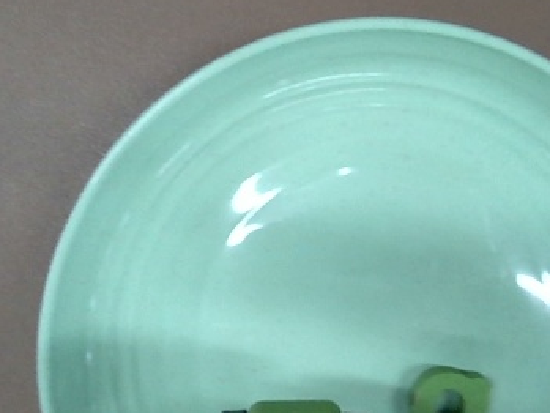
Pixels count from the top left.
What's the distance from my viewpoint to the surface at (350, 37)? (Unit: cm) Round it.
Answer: 18 cm
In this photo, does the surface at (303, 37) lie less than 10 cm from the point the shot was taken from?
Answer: no
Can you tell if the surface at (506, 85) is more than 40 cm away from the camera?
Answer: no
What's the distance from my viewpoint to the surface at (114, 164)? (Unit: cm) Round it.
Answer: 18 cm
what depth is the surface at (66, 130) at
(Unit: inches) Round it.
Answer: 8 in
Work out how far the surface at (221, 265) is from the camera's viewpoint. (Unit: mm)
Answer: 197 mm
